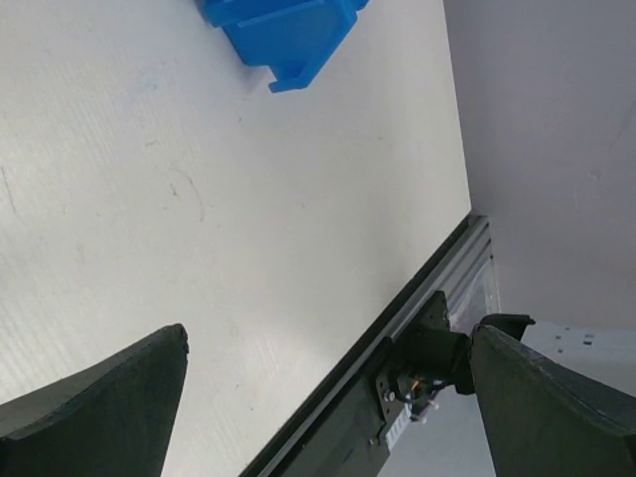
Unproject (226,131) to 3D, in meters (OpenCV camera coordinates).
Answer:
(-0.069, -0.080, 0.401)

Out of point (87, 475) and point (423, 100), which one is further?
point (423, 100)

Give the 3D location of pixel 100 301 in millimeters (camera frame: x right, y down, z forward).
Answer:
(-133, 39, 321)

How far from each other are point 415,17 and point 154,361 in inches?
23.97

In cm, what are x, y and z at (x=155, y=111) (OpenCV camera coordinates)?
(-10.6, -8.3, 35.1)

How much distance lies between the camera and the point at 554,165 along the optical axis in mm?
760

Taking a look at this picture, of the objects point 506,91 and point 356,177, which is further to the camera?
point 506,91

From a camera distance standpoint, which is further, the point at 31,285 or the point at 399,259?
the point at 399,259

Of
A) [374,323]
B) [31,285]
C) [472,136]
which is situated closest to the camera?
[31,285]

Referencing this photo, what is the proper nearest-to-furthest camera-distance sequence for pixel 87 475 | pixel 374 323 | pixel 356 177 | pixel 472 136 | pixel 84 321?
pixel 87 475, pixel 84 321, pixel 356 177, pixel 374 323, pixel 472 136

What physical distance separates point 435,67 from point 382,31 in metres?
0.136

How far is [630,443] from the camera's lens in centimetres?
6.6

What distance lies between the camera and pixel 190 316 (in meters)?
0.375

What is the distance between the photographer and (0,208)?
0.276 m

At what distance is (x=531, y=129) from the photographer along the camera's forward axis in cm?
75.5

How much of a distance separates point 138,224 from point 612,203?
67.0 cm

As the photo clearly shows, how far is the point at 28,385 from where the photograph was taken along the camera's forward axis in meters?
0.287

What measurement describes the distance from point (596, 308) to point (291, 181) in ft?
2.019

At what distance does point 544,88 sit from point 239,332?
22.01 inches

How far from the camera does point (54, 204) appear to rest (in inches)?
11.75

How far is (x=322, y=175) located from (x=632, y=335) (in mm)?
340

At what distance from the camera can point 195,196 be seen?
378 millimetres

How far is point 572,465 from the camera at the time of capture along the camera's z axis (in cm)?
8.2
